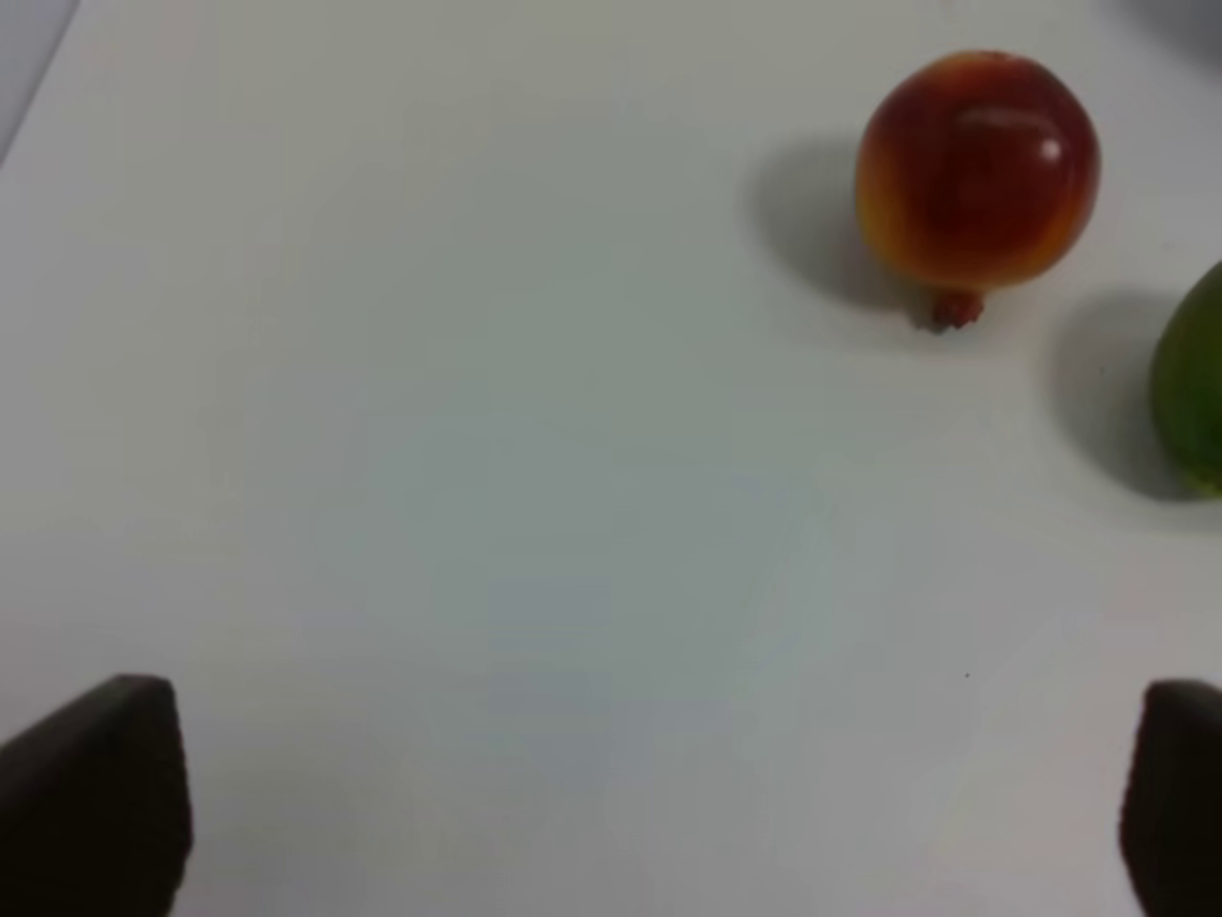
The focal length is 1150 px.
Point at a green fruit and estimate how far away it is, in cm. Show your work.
Location: (1192, 377)
Opposite edges: (1184, 297), (1184, 482)
Size in the image = 482 - 297 = 185 px
Physical size ~ 6.0 cm
Distance = focal length * physical size / size in the image = 1150 * 6.0 / 185 = 37.3 cm
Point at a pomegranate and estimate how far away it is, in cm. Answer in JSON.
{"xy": [976, 170], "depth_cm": 37.1}
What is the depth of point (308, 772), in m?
0.345
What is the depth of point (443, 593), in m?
0.373
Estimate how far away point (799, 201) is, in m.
0.454
